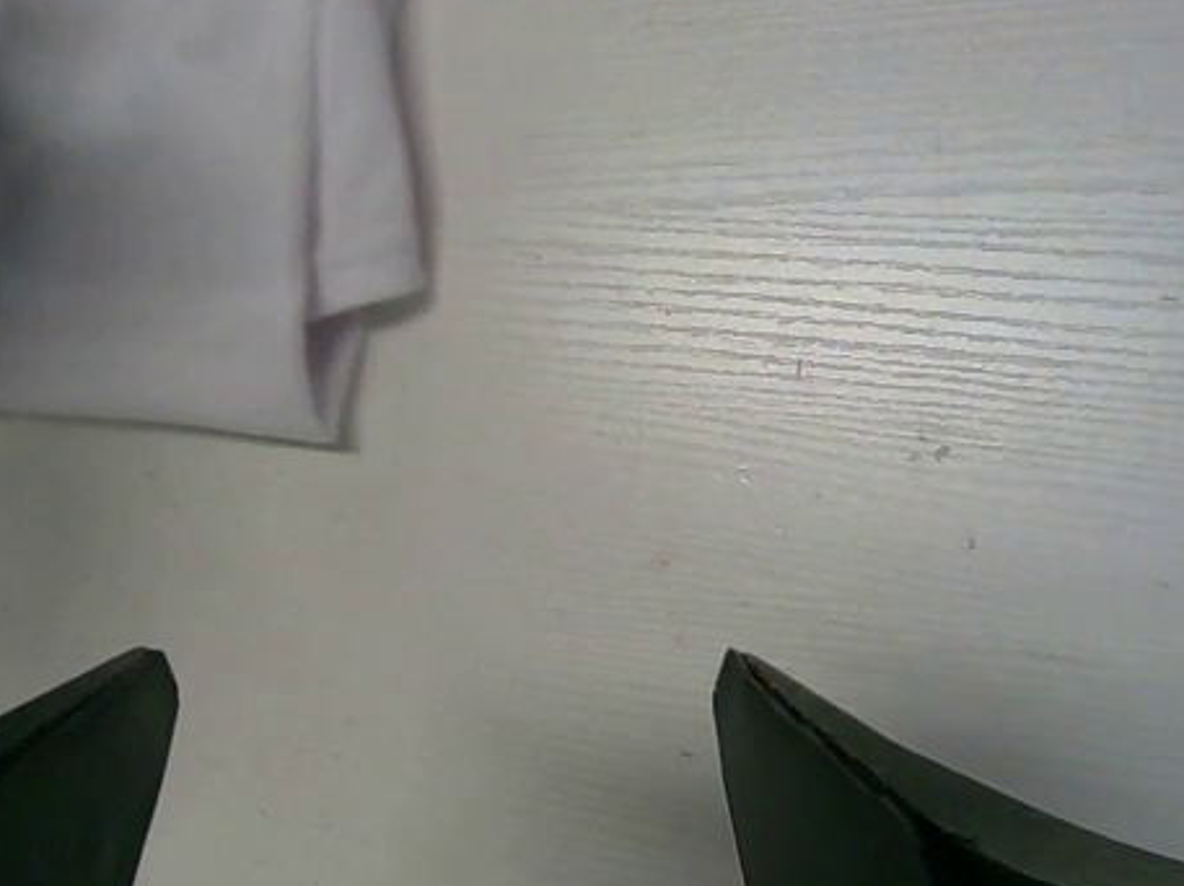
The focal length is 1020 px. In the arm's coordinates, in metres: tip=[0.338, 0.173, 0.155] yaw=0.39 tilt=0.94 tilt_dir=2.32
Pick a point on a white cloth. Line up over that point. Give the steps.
White cloth: at (177, 218)
Where the gripper would land: (682, 616)
Gap right in the picture: about -0.171 m
Gap up in the picture: about 0.126 m
Picture right, in the arm's axes = (cos(yaw), sin(yaw)) = (cos(0.39), sin(0.39)) = (0.925, 0.380)
Picture up, in the arm's axes = (-sin(yaw), cos(yaw)) = (-0.380, 0.925)
Move = gap right * picture right + gap up * picture up = -0.171 * (0.925, 0.380) + 0.126 * (-0.380, 0.925) = (-0.206, 0.052) m
Goal = tip + move = (0.338, 0.173) + (-0.206, 0.052) = (0.132, 0.225) m
Length of the move = sqrt((-0.206)^2 + 0.052^2) = 0.212 m
Lined up to begin with (within 0.02 m)? 0.212 >= 0.02, so no
